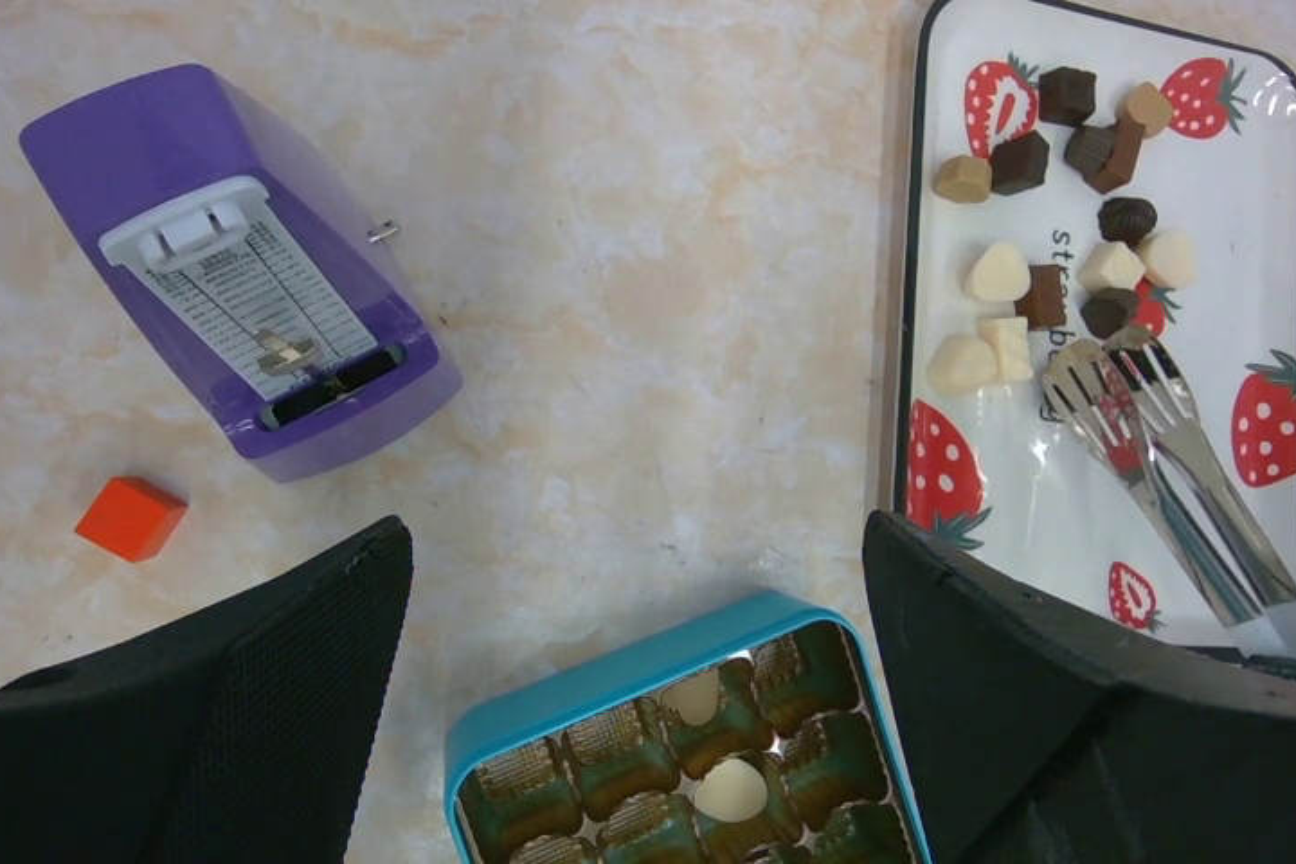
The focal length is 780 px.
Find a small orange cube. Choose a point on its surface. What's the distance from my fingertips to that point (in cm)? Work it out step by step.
Where the fingertips would meet: pixel (637, 533), depth ~ 14.9 cm
Small orange cube: pixel (134, 513), depth ~ 29.9 cm
Forward = object depth - fingertip depth = 29.9 - 14.9 = 15.0 cm
Right of the fingertips ~ -19.5 cm
Down from the fingertips ~ 1.2 cm
Distance = sqrt(forward**2 + right**2 + down**2) = sqrt(15.0**2 + (-19.5)**2 + 1.2**2) = 24.6 cm
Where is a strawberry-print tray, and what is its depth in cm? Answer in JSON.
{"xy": [1003, 486], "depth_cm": 41.3}
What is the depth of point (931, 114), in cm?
41.3
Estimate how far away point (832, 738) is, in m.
0.357
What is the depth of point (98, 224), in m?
0.150
